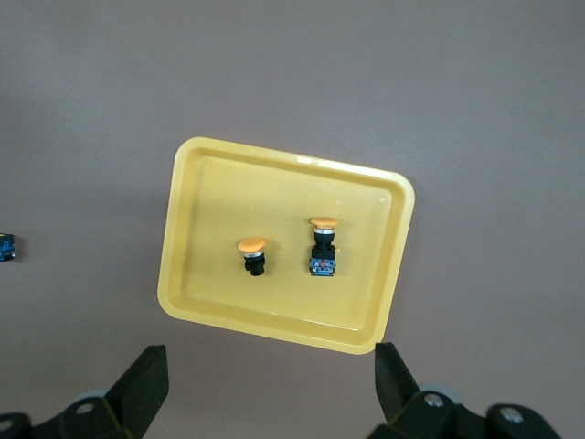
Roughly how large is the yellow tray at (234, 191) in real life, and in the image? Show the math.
Physical span ≈ 33.1 cm
Edges: (167, 223), (398, 268)
Span in the image = √((398 − 167)² + (268 − 223)²) = 235 px
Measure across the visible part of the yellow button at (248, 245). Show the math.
Physical span ≈ 3.7 cm
Edges: (239, 247), (265, 243)
Span in the image = √((265 − 239)² + (247 − 243)²) = 26 px
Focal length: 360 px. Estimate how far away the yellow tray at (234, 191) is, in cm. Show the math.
Distance from the camera = focal length × physical span ÷ span in the image = 360 × 33.1 ÷ 235 = 50.7 cm
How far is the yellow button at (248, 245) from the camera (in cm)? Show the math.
Distance from the camera = focal length × physical span ÷ span in the image = 360 × 3.7 ÷ 26 = 51.2 cm
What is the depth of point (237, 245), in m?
0.526
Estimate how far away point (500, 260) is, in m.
0.501
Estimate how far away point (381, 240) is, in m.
0.510
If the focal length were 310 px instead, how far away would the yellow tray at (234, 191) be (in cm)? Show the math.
Distance from the camera = focal length × physical span ÷ span in the image = 310 × 33.1 ÷ 235 = 43.7 cm
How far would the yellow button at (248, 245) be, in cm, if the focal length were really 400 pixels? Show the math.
Distance from the camera = focal length × physical span ÷ span in the image = 400 × 3.7 ÷ 26 = 56.9 cm
